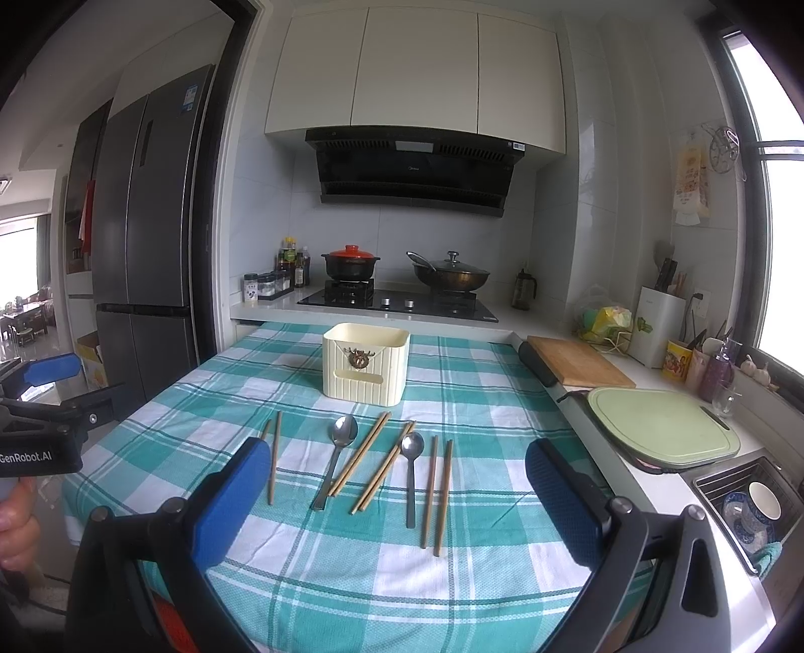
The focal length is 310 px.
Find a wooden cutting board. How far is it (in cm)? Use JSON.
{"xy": [576, 363], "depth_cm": 67.5}
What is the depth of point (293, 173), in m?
1.38
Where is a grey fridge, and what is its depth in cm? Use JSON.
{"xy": [155, 232], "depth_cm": 90.9}
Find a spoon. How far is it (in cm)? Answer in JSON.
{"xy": [344, 429], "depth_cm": 48.9}
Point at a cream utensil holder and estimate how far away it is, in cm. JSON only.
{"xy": [364, 359], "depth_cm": 57.4}
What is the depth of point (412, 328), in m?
1.02
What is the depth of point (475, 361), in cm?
86.6
